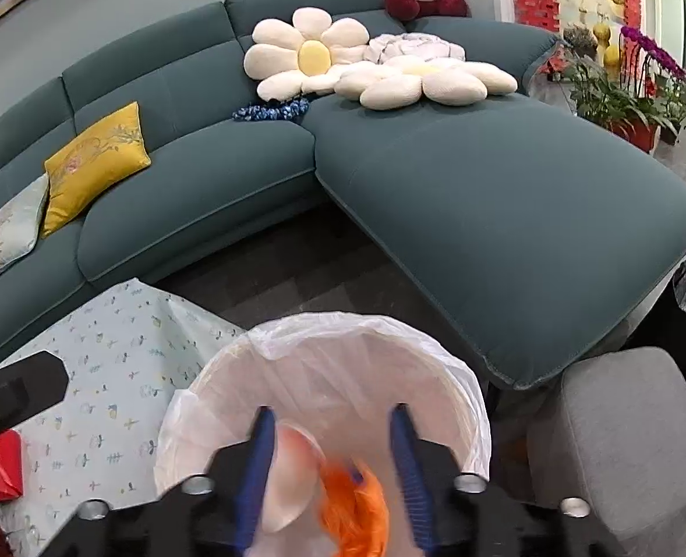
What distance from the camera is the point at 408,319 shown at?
0.904 m

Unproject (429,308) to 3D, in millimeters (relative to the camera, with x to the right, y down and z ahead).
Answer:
(223, 74, 915)

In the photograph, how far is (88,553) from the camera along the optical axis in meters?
0.043

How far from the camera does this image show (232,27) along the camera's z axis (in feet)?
3.817

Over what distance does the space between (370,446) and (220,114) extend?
4.006ft

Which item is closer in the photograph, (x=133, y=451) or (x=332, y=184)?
(x=133, y=451)

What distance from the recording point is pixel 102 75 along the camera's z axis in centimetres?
101.9

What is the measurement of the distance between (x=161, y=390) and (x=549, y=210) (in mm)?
582

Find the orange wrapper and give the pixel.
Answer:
(356, 513)

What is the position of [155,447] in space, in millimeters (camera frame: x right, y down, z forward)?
(-176, 153, 278)

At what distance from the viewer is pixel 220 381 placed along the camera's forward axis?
0.308 m

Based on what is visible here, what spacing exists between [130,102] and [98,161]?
381 mm

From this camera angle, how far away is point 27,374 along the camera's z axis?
0.080m

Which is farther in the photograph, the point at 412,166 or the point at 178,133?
the point at 178,133

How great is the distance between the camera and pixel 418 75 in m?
0.838

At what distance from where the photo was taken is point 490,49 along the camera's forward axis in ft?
3.484

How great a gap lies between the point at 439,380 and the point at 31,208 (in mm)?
1288

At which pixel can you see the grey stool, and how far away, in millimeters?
(627,437), 346 millimeters

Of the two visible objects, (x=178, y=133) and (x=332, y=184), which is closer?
(x=332, y=184)
